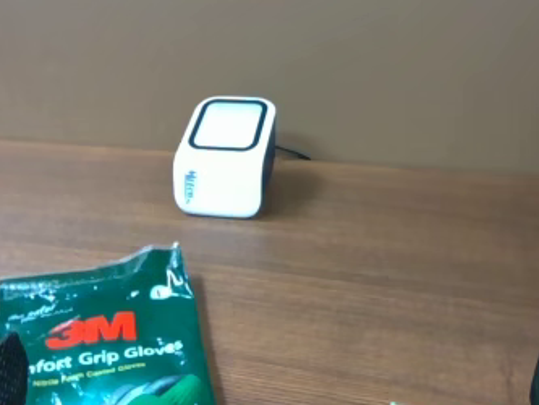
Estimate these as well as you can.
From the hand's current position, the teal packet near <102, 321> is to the left.
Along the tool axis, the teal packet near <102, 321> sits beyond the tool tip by twenty-one centimetres.
